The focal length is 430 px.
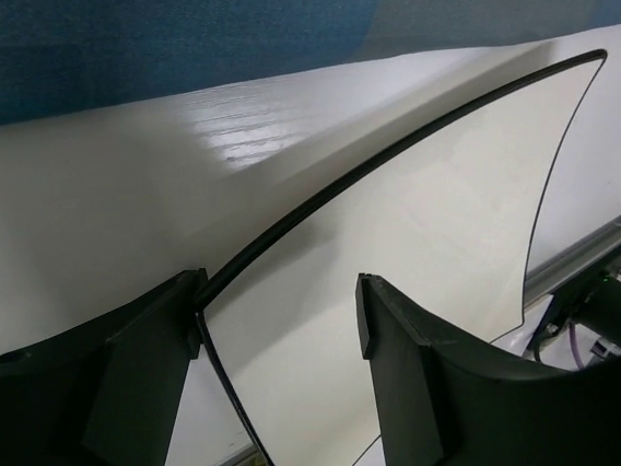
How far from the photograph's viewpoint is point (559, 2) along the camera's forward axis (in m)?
0.19

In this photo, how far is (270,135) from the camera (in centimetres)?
13.8

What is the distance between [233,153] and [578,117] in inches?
9.71

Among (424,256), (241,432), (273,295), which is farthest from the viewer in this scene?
(424,256)

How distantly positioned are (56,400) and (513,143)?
0.789ft

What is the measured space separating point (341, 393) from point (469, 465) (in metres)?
0.19

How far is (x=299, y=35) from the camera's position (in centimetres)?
11.8

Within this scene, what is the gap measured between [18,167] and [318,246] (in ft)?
0.36

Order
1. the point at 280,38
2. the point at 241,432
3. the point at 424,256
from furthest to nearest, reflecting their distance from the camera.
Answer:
1. the point at 424,256
2. the point at 241,432
3. the point at 280,38

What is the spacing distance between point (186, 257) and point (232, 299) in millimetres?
29

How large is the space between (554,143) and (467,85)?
0.397 ft

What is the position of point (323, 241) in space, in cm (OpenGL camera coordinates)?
(0.5, -0.3, -17.6)

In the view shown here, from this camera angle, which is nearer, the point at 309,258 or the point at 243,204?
the point at 243,204

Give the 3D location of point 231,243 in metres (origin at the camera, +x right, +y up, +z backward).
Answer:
(-0.028, -0.004, -0.151)

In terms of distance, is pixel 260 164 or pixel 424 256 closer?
pixel 260 164

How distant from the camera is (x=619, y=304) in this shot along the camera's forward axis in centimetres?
45.7

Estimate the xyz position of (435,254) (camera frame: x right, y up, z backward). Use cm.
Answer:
(7.0, -1.2, -24.3)

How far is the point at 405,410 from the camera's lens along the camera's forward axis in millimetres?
95

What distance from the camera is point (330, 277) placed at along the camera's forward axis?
0.19 meters

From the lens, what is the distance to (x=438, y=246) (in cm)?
24.1

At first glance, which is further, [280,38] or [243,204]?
[243,204]

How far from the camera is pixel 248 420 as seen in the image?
0.675 ft

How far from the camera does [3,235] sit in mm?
104
